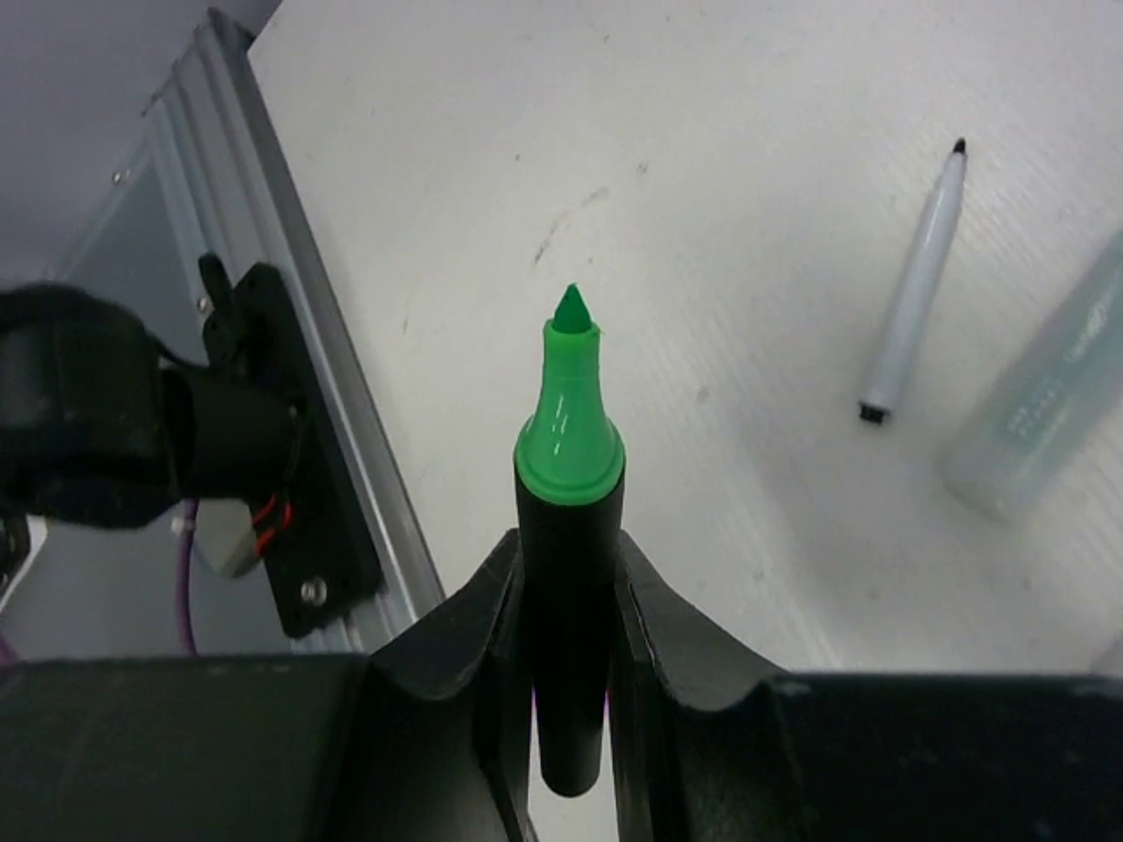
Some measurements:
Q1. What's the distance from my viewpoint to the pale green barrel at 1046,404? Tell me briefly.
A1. The camera is 180 mm from the pale green barrel at 1046,404.

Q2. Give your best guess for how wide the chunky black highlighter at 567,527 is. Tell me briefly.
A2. Just about 15 mm.

